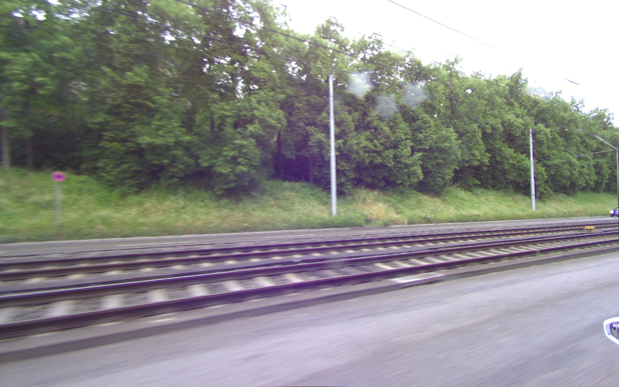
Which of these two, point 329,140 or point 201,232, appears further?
point 329,140

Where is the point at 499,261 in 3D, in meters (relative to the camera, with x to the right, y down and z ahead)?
(4.26, 1.42, 7.19)

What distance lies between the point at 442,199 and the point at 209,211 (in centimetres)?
2424

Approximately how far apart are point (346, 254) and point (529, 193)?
40483 millimetres

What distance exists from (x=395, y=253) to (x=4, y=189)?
755 inches

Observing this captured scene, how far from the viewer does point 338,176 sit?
1042 inches

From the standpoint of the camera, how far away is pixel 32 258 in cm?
757

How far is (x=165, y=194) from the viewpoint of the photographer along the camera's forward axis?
19.5 meters

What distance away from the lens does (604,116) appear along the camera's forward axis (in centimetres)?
6429

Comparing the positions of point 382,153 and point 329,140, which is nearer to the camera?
point 329,140

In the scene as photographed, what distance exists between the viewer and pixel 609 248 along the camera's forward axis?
9.89m

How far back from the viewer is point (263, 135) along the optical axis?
21539mm

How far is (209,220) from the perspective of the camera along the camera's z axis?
59.7 ft

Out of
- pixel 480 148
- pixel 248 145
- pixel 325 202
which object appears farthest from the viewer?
pixel 480 148

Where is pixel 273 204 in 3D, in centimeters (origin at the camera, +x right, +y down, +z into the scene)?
(-270, 58, 2229)

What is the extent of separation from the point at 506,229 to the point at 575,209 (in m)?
39.4

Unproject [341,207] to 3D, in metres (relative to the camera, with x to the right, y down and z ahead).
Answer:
(2.32, 0.85, 24.75)

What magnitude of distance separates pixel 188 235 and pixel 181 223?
89 centimetres

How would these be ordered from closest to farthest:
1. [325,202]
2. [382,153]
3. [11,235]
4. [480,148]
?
[11,235], [325,202], [382,153], [480,148]

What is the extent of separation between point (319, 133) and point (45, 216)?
18.2 meters

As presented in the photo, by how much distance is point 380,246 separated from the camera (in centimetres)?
1078

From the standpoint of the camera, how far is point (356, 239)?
12664 mm
